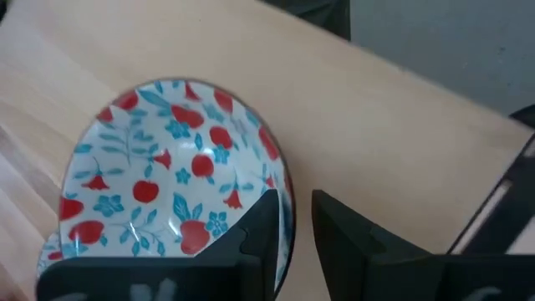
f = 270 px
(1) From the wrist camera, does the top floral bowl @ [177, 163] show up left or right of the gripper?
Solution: Left
